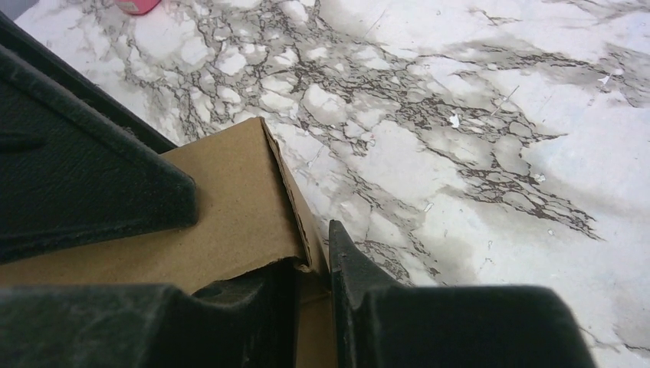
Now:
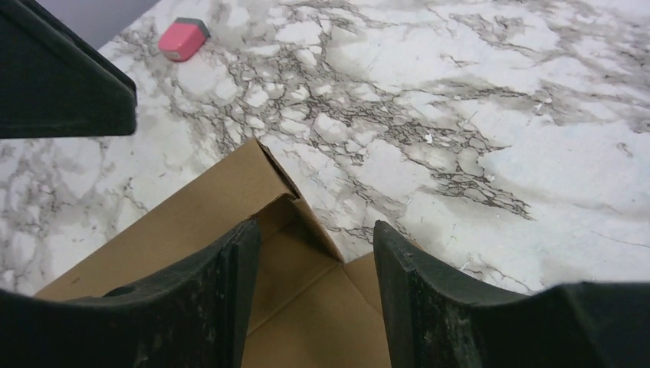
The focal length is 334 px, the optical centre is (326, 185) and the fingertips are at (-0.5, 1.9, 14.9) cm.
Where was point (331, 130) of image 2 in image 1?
[325, 107]
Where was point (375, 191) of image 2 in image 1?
[382, 191]
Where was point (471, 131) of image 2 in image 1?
[511, 112]
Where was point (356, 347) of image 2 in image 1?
out of view
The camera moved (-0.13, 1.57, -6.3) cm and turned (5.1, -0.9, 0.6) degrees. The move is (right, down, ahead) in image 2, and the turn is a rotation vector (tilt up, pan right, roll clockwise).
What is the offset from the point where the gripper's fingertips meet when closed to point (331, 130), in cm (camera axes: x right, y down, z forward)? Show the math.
In image 1: (325, 107)
Lens distortion: small
With the camera's turn undone = (325, 107) rotated by (-5.1, 0.9, -0.6) degrees = (330, 138)
Disparity in y = 138 − 130 = 8 px, too small to triangulate
Depth by eye ≈ 28.9 cm
Right of the camera = (x − centre x) × depth / focal length = (331 − 326) × 28.9 / 334 = 0.4 cm
Down from the camera = (y − centre y) × depth / focal length = (130 − 185) × 28.9 / 334 = -4.8 cm
From the fingertips = (right, down, depth) − fingertips = (0.4, -4.8, 28.9) − (-0.5, 1.9, 14.9) = (0.9, -6.7, 14.0) cm
Between the fingers? no
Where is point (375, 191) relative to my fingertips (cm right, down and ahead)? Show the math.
In image 1: (382, 191)
Lens distortion: small
With the camera's turn undone = (382, 191) rotated by (-5.1, 0.9, -0.6) degrees = (388, 220)
Disparity in y = 220 − 191 = 29 px
Pixels from centre = 220 − 185 = 35 px
Depth = (focal length × move down − pixels from centre × move ahead) / disparity = (334 × 1.57 − 35 × (-6.3)) / 29 = (524.38 − (-220.5)) / 29 = 744.88 / 29 = 25.7 cm
Right of the camera = (x − centre x) × depth / focal length = (375 − 326) × 25.7 / 334 = 3.8 cm
Down from the camera = (y − centre y) × depth / focal length = (191 − 185) × 25.7 / 334 = 0.5 cm
From the fingertips = (right, down, depth) − fingertips = (3.8, 0.5, 25.7) − (-0.5, 1.9, 14.9) = (4.3, -1.4, 10.8) cm
Between the fingers? no
